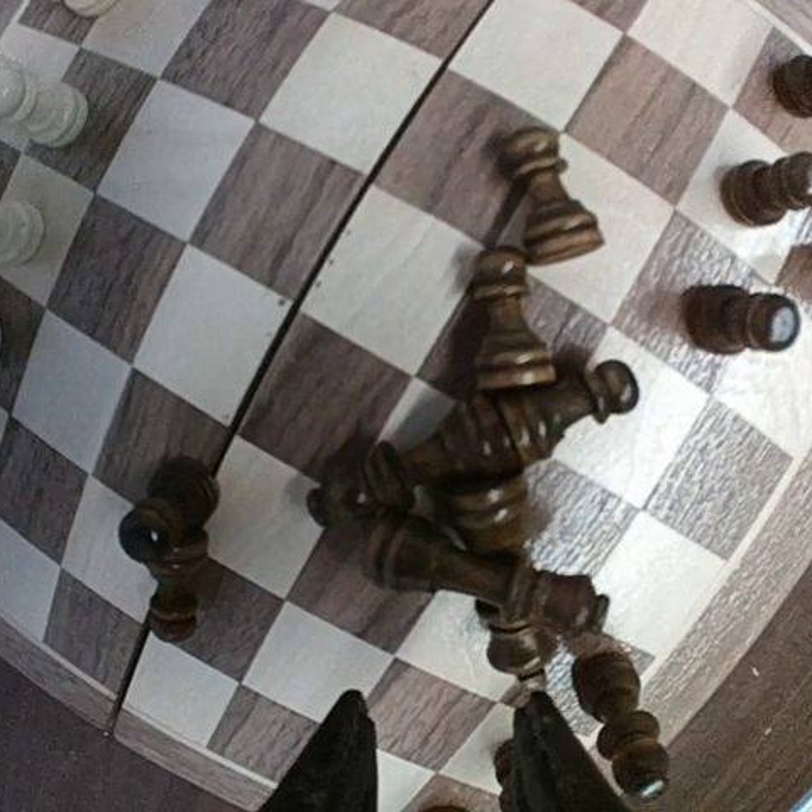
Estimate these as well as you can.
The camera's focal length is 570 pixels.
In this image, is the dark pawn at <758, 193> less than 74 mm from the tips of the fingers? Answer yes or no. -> No
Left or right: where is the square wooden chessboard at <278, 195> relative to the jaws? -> Left
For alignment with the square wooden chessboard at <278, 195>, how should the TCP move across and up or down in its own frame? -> Left 36 mm, up 84 mm
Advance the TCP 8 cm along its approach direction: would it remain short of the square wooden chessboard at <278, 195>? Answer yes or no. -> No
